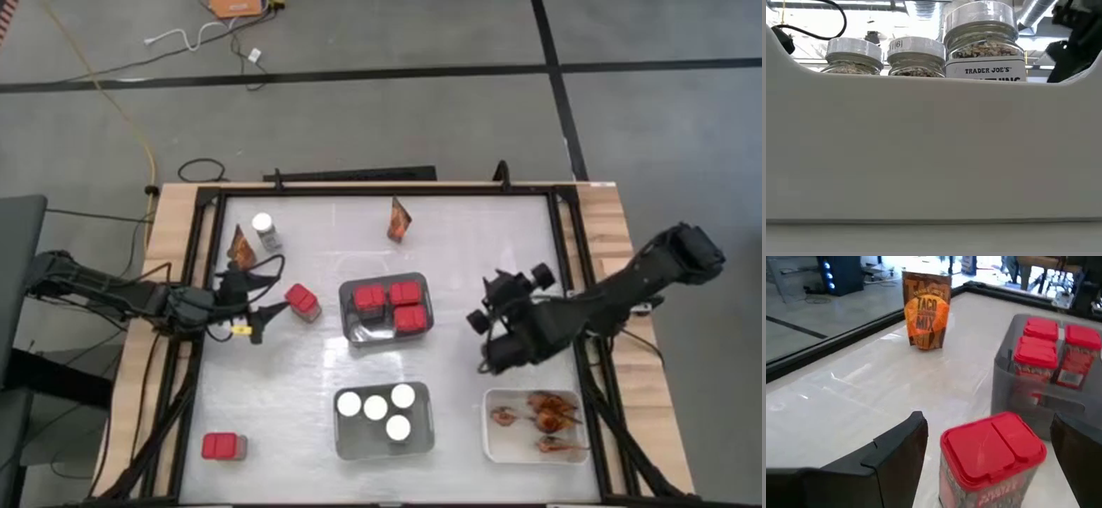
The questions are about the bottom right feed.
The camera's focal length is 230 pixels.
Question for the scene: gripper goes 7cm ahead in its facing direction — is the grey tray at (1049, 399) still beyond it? yes
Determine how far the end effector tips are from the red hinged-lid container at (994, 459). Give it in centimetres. About 4.5cm straight-line.
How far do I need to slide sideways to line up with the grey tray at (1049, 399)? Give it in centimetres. Approximately 7.5cm to the right.
